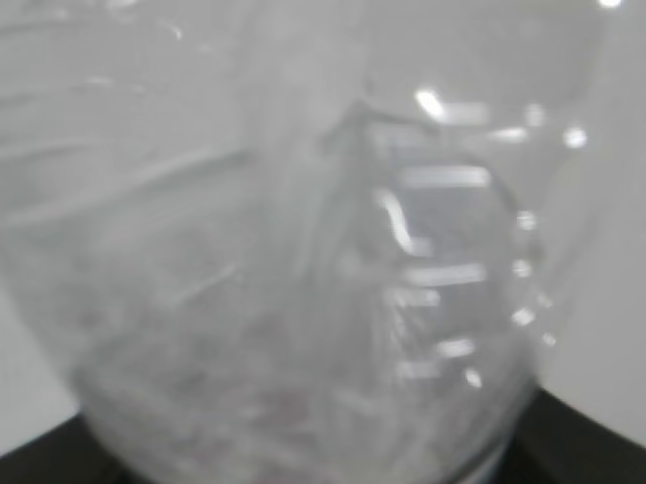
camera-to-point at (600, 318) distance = 342 mm
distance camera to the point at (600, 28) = 394 mm
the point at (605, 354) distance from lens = 338 mm
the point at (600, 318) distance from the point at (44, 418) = 373 mm
